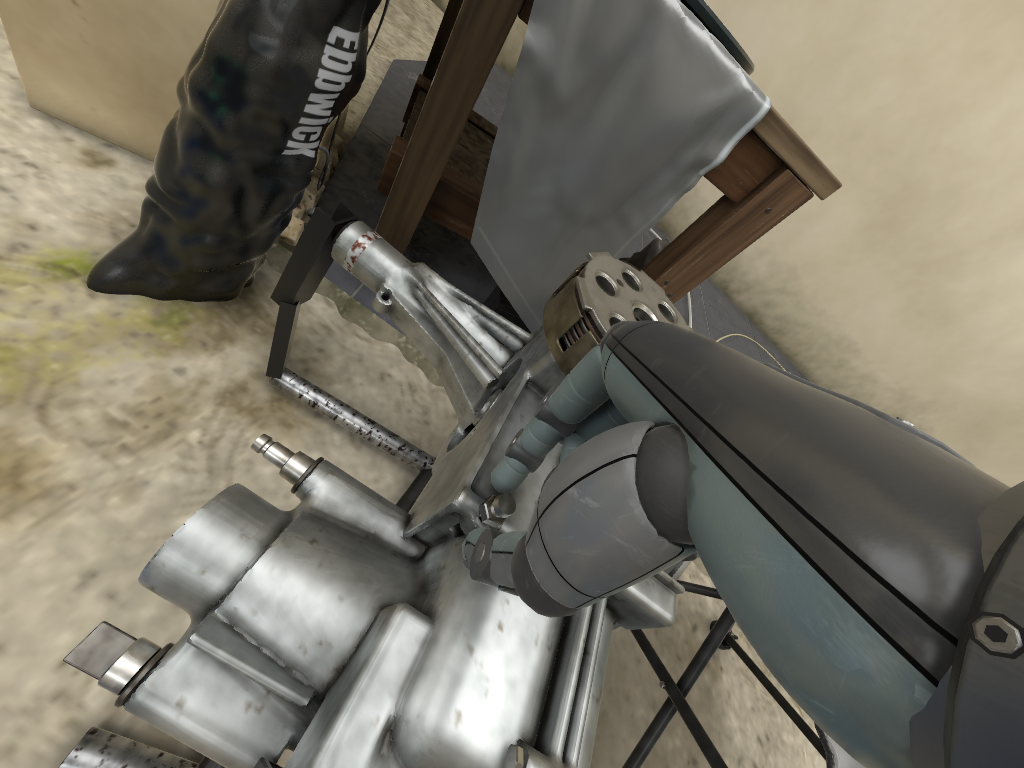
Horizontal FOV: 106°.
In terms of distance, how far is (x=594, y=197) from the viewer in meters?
0.478

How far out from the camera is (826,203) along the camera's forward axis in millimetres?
1371

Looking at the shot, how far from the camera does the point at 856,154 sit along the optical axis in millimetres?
1271

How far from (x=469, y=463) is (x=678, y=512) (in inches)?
6.14

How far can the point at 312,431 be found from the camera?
1.583 feet

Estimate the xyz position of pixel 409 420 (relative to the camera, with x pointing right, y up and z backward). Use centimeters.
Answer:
(-14.8, -5.3, -56.3)

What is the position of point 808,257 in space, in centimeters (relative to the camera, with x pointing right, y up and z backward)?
(112.7, 48.1, -148.0)

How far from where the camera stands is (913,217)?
4.259 ft

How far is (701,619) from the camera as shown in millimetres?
682

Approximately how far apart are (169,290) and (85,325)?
0.082 m

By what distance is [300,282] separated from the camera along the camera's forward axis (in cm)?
41.4

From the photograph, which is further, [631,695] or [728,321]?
[728,321]

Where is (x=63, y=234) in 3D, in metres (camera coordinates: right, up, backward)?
(-0.508, 0.169, -0.441)

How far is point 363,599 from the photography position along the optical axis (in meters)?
0.196

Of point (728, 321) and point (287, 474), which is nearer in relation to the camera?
point (287, 474)

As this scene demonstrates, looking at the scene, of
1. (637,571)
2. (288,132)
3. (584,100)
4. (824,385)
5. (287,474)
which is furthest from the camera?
(824,385)

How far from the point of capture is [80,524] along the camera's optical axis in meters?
0.339

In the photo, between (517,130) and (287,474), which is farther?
(517,130)

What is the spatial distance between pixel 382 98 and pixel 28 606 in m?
1.076

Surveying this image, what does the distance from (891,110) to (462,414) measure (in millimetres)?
1690

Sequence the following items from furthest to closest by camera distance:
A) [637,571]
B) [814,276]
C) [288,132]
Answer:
1. [814,276]
2. [288,132]
3. [637,571]

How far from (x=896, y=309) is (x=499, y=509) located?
76.93 inches

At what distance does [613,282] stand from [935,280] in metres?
1.821
